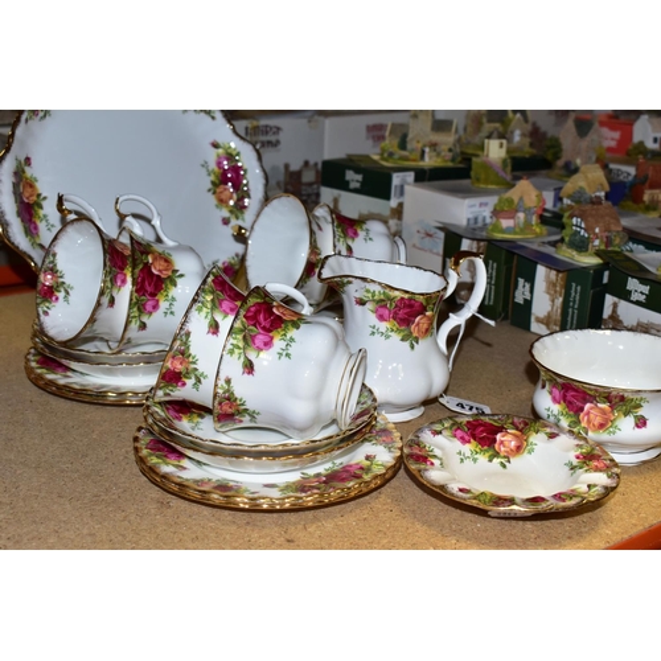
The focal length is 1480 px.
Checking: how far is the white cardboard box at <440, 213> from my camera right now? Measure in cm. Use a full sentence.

The white cardboard box at <440, 213> has a depth from the camera of 127.3 centimeters.

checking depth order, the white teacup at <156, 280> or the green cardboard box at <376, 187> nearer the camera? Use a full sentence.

Of the white teacup at <156, 280> and the green cardboard box at <376, 187>, the one in front from the camera's view is the white teacup.

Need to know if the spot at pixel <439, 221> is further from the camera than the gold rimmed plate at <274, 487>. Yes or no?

yes

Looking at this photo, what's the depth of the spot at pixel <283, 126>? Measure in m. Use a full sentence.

The spot at pixel <283, 126> sits 1.414 meters from the camera.

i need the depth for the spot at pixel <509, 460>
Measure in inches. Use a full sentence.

The spot at pixel <509, 460> has a depth from the camera of 37.5 inches.

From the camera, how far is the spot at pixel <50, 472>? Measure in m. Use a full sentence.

The range from the camera to the spot at pixel <50, 472> is 0.953 meters.

